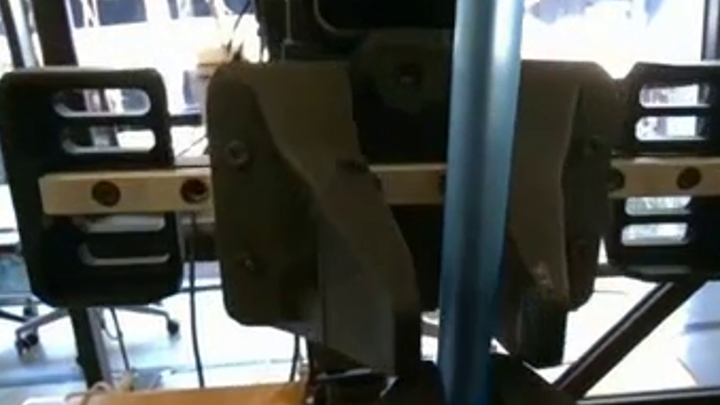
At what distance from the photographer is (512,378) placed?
3.70 inches

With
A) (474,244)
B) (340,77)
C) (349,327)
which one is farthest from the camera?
(340,77)

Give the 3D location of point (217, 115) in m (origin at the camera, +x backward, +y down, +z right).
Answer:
(-0.157, -0.019, -0.031)

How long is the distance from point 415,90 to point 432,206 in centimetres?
3.0

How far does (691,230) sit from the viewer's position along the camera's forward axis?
187 mm

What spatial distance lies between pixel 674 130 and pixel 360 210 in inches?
3.76

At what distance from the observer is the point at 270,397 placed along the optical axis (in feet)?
2.43

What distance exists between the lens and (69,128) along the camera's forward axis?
17.6cm

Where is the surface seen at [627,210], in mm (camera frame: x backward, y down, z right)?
(-187, 2, 74)

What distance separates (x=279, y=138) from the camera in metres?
0.15

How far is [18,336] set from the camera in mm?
3249

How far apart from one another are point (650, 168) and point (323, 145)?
3.56 inches

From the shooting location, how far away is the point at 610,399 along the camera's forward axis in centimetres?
64.5

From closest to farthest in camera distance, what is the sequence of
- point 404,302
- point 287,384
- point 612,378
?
point 404,302, point 612,378, point 287,384

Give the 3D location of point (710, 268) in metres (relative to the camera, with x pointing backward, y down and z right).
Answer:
(-0.189, 0.019, 0.100)

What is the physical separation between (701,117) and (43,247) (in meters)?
0.17

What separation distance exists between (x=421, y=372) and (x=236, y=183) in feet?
0.26

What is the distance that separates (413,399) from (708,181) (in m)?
0.13

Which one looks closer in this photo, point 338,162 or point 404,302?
point 404,302

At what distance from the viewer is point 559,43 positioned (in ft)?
11.70

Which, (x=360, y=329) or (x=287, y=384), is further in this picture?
(x=287, y=384)

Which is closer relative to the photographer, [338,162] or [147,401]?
[338,162]

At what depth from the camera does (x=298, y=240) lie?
0.526 feet
